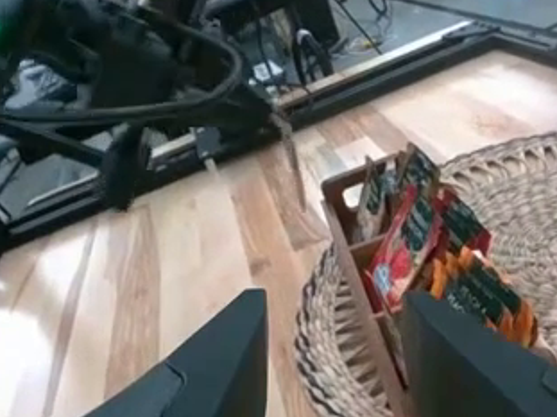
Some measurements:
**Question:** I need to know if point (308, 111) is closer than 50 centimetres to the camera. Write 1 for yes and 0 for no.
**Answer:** 0

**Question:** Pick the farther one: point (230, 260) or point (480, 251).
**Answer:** point (230, 260)

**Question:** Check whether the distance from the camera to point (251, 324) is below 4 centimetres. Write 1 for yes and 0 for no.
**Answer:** 0

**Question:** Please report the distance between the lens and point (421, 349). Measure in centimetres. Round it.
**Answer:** 9 centimetres

